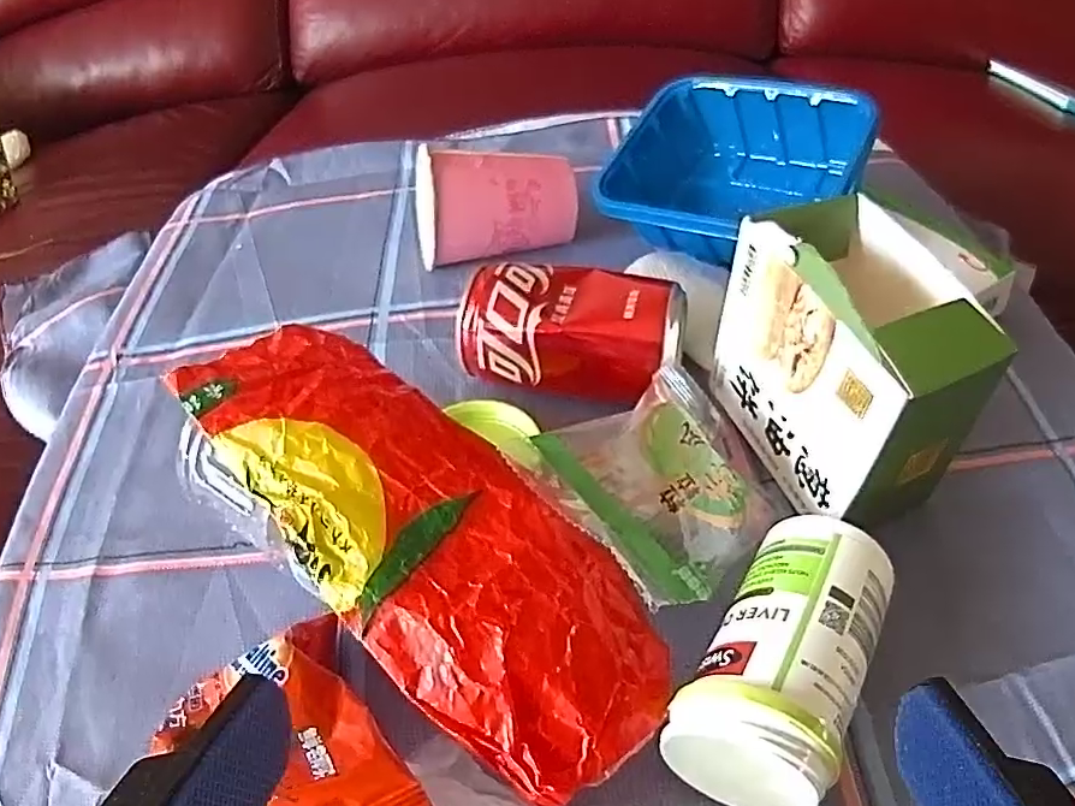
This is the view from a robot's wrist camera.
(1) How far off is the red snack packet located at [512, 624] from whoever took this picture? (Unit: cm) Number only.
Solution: 20.6
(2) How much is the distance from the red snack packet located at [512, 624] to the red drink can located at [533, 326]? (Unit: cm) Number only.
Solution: 14.7
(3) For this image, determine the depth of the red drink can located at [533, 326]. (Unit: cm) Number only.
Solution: 30.8
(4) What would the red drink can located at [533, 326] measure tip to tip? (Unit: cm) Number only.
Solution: 9.6
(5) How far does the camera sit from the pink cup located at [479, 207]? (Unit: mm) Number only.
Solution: 383
